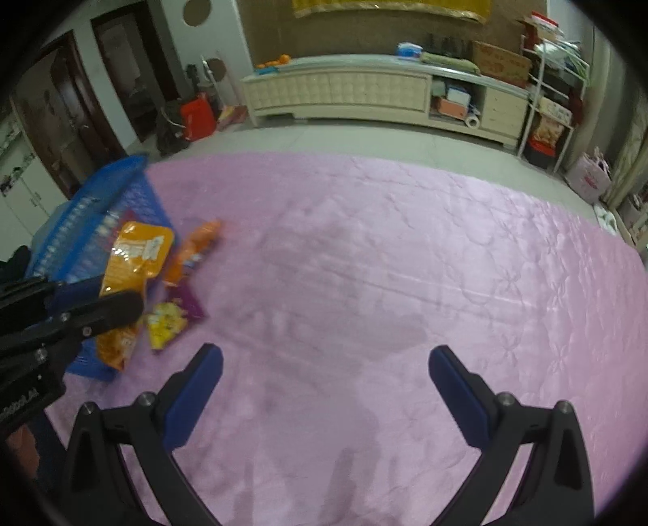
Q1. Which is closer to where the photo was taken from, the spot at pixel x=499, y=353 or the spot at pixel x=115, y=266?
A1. spot at pixel x=115, y=266

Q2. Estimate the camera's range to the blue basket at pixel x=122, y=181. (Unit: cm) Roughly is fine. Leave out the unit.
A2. 16

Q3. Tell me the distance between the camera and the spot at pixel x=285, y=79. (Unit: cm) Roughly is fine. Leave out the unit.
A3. 109

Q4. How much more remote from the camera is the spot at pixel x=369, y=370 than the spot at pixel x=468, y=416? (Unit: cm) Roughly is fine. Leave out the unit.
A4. 11

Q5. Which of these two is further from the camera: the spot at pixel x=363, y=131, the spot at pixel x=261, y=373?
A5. spot at pixel x=363, y=131

